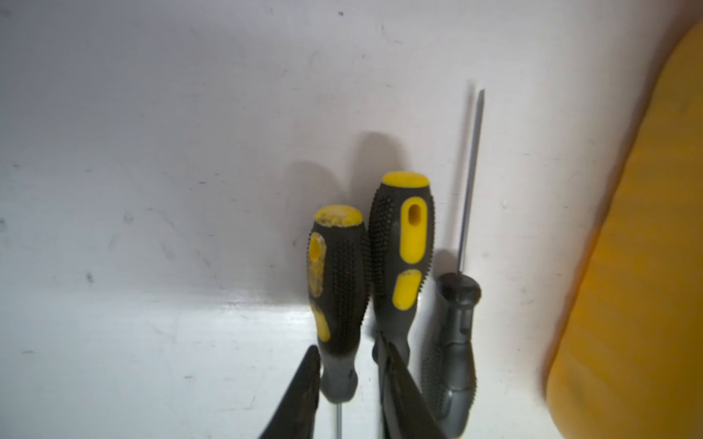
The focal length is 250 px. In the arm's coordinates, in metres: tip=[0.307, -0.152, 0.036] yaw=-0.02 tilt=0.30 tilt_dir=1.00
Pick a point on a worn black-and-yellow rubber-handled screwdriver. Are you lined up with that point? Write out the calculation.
Worn black-and-yellow rubber-handled screwdriver: at (337, 289)
Spot straight below the gripper: (349, 349)
Error right in the image ≈ -0.005 m
Error up in the image ≈ 0.026 m
Image right, in the arm's axes = (cos(yaw), sin(yaw)) = (cos(-0.02), sin(-0.02)) = (1.000, -0.020)
Image up, in the arm's axes = (-sin(yaw), cos(yaw)) = (0.020, 1.000)
Move = error right * image right + error up * image up = -0.005 * (1.000, -0.020) + 0.026 * (0.020, 1.000) = (-0.004, 0.026) m
Goal = tip + move = (0.307, -0.152) + (-0.004, 0.026) = (0.303, -0.126) m
Length of the move = sqrt((-0.004)^2 + 0.026^2) = 0.026 m
Lined up (within 0.02 m)? 0.026 >= 0.02, so no
